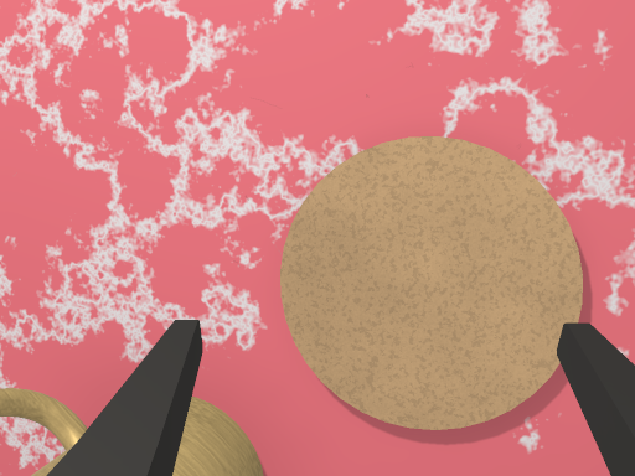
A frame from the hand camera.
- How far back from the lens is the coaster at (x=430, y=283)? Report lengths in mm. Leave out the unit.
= 207
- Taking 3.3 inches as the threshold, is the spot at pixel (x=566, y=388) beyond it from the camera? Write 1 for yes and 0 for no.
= 1
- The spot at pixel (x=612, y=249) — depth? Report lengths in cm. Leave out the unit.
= 19.6
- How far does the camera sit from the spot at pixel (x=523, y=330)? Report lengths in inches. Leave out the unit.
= 7.9
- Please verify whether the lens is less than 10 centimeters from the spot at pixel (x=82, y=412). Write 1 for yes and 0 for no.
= 0
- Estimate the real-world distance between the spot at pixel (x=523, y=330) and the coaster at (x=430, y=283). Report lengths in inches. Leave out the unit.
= 1.4
